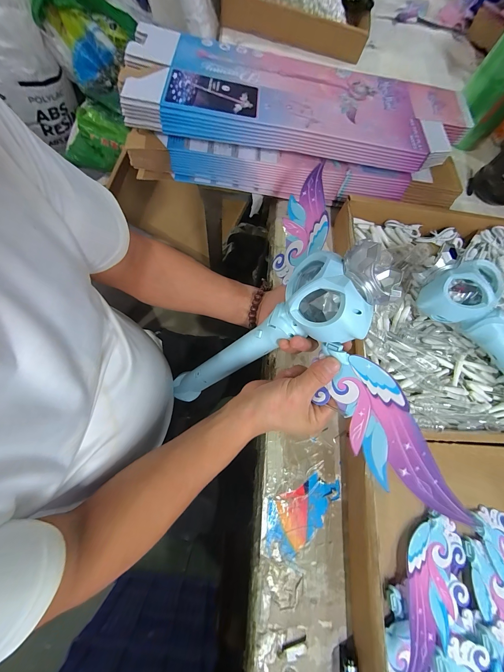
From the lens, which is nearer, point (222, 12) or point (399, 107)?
point (399, 107)

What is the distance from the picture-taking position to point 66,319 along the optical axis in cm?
21.2

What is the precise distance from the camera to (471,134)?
1.802 feet

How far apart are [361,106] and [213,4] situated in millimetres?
509

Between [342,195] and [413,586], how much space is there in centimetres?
58.2

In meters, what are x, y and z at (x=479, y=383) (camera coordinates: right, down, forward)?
(0.350, 0.073, 0.382)

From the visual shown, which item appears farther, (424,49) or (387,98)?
(424,49)

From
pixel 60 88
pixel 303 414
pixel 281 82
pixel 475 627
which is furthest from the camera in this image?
pixel 60 88

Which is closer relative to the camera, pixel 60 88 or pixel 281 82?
pixel 281 82

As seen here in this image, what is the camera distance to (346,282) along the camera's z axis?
22.8 centimetres

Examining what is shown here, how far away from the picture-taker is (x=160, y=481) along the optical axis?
0.250 m

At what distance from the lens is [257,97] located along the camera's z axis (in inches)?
15.28

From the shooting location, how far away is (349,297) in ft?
0.742

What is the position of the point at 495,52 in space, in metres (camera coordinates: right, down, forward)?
(0.453, -0.529, 0.462)

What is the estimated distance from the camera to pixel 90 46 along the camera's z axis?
2.505 feet

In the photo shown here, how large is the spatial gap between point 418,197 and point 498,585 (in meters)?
0.592

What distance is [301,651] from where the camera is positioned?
27.6 cm

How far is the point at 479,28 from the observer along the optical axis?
0.672 m

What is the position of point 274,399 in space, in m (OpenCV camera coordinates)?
(0.023, 0.064, 0.252)

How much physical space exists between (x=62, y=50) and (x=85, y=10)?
0.592 feet

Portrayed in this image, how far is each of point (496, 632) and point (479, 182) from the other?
726 mm

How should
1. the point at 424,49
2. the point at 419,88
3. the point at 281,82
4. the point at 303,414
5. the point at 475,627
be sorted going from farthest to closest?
1. the point at 424,49
2. the point at 419,88
3. the point at 281,82
4. the point at 475,627
5. the point at 303,414

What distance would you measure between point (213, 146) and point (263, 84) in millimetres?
138
